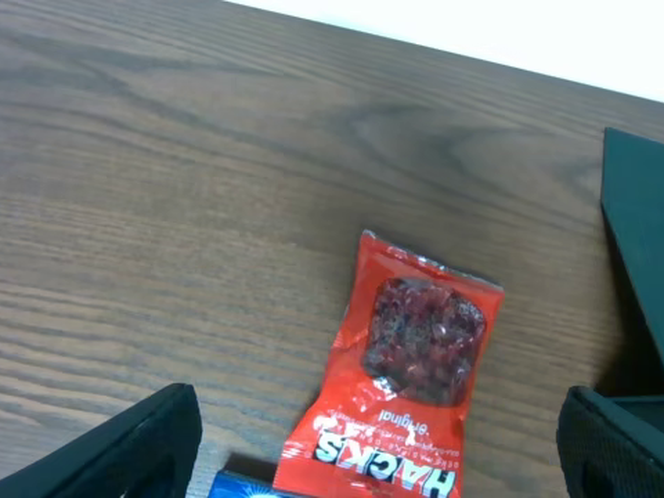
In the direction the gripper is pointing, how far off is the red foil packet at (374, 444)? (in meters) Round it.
Around 0.12 meters forward.

